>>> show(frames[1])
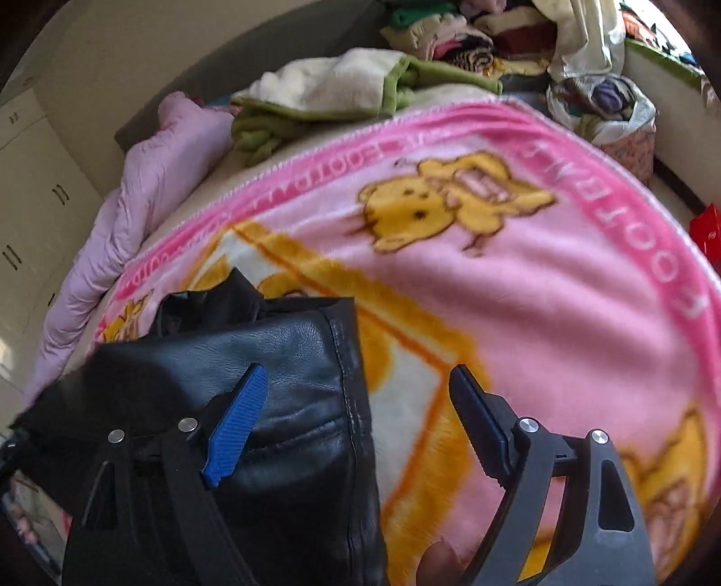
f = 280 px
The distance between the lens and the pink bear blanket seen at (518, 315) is 0.165 meters.
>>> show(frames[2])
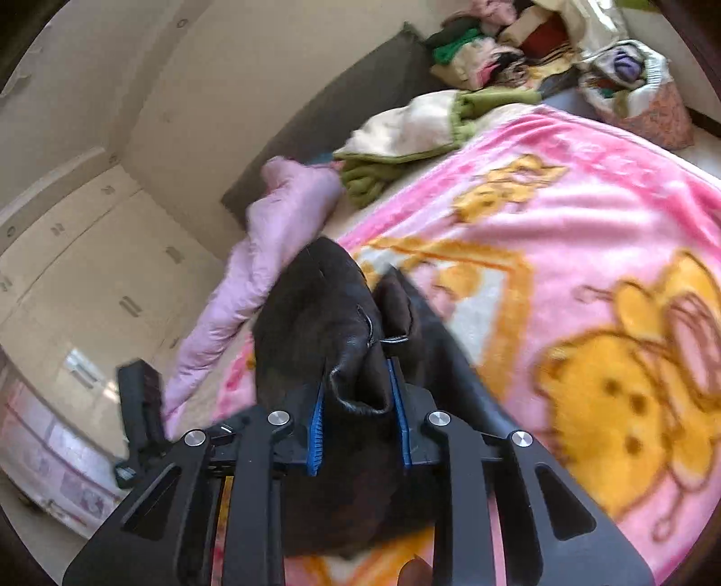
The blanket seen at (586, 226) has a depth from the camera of 0.214 meters.
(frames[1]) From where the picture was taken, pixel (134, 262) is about 0.573 meters away.
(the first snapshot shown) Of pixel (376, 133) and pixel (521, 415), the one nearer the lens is pixel (521, 415).
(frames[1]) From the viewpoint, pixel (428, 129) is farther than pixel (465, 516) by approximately 0.289 meters.
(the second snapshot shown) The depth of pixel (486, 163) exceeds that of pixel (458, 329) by 0.196 meters.
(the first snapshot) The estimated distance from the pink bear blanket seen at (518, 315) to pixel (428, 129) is 0.374 meters.
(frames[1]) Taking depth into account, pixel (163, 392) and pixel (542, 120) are 0.578 meters apart.
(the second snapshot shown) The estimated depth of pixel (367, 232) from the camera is 0.659 meters.
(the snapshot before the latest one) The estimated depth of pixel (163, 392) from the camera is 0.120 meters.
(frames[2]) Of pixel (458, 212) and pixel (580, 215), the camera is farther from pixel (458, 212).
